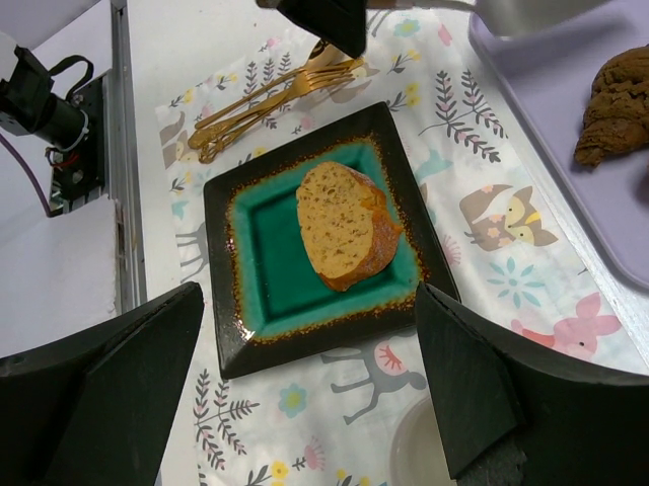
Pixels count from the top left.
Prompt: What's the straight-line gap from fingertip to the plate near (278, 316)?
A. 12 cm
B. 21 cm
Response: B. 21 cm

Prompt: What is the depth gap between the gripper fingertips and the bread near (350, 233), along the approach direction only?
A. 13 cm
B. 9 cm
C. 19 cm
D. 6 cm
Response: A. 13 cm

Prompt: Looking down from my wrist, is the lavender tray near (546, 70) off to my left?
A. Yes
B. No
Response: B. No

Prompt: How far is the bread near (350, 233) laterally from where the fingertips are?
A. left 3 cm
B. right 3 cm
Response: B. right 3 cm

